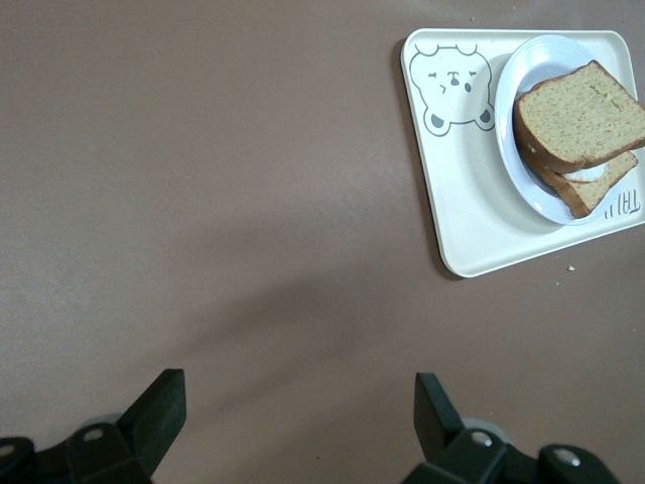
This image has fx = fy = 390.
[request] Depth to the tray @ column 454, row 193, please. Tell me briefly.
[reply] About 42.3 cm.
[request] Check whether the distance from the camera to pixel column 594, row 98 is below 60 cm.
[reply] yes
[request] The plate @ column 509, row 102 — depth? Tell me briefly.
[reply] The depth is 42.2 cm.
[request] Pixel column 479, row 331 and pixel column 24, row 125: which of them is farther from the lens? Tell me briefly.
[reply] Pixel column 479, row 331 is the more distant one.
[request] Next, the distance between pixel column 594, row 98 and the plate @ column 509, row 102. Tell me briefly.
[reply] The distance is about 9.8 cm.
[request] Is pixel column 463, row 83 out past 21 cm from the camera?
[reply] yes
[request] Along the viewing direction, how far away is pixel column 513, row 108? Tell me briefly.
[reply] Roughly 42.5 cm from the viewpoint.
